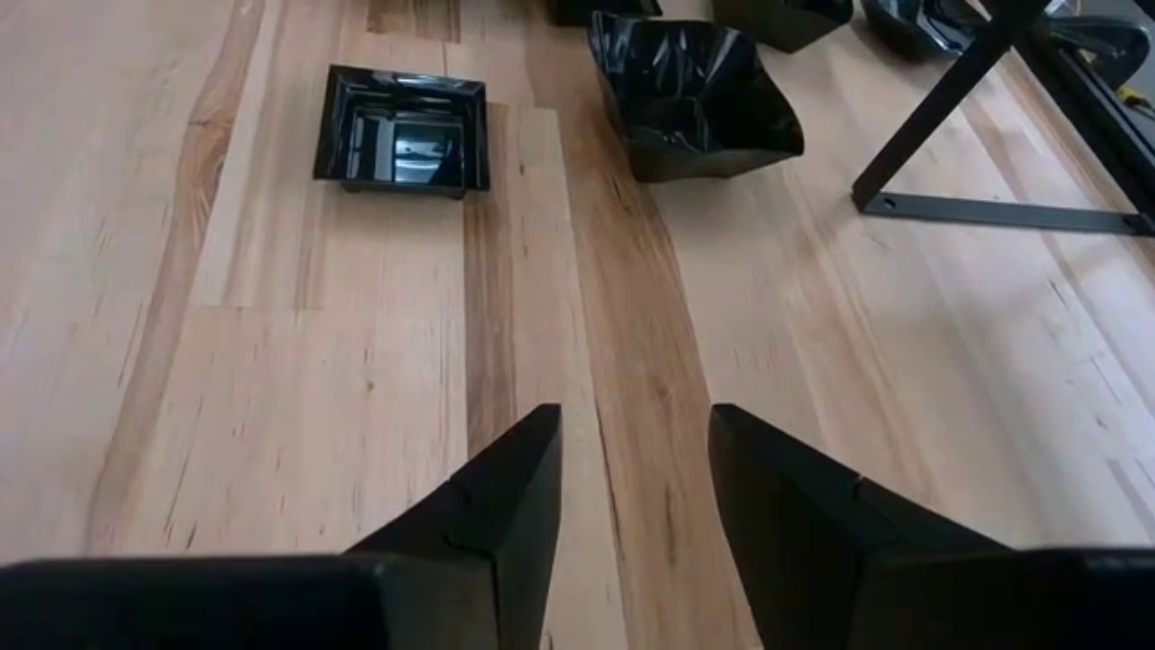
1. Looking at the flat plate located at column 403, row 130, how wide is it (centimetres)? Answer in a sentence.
The flat plate located at column 403, row 130 has a width of 6.2cm.
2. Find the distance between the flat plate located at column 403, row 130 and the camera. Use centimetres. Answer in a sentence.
The flat plate located at column 403, row 130 lies at roughly 23.5cm from the camera.
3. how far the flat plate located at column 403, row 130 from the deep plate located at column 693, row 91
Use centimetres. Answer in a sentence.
A straight line from the flat plate located at column 403, row 130 to the deep plate located at column 693, row 91 would be 14.3cm long.
